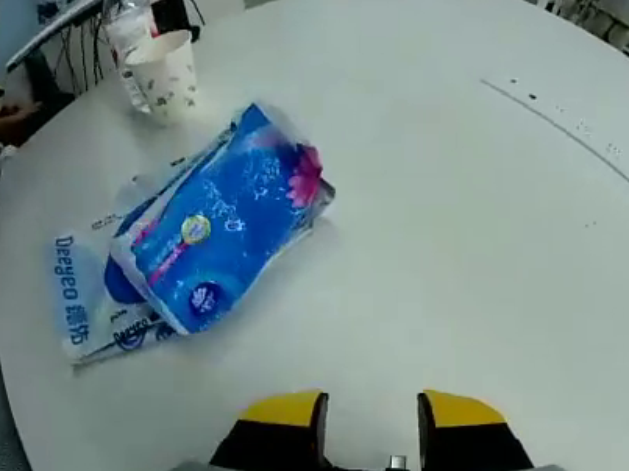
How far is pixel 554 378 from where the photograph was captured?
0.141 meters

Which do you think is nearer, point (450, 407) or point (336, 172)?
point (450, 407)

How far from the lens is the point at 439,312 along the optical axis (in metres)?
0.175

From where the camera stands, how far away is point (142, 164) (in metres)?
0.275

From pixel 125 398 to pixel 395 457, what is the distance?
0.160 m

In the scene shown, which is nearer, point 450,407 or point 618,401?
point 450,407

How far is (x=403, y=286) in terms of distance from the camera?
0.614ft

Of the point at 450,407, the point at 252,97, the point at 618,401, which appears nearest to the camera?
the point at 450,407

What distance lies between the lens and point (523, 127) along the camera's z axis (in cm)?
26.3

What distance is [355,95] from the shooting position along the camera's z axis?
0.299 m

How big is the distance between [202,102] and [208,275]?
0.225m

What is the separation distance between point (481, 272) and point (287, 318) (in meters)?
0.122

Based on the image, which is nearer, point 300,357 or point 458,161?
point 300,357

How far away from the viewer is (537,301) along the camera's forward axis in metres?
0.169

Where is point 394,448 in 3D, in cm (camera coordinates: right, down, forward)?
(3.6, 10.8, 13.7)

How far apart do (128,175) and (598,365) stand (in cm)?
39.8

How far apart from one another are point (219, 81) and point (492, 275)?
0.343m

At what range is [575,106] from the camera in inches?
11.24

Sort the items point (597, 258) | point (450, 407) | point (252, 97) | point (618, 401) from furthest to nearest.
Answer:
point (252, 97)
point (597, 258)
point (618, 401)
point (450, 407)

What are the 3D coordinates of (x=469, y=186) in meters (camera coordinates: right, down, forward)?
(0.115, -0.037, 0.225)

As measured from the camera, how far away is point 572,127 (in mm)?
263

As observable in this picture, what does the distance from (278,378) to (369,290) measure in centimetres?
7.2

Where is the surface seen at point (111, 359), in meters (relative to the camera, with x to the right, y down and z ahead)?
(-0.136, 0.079, 0.176)
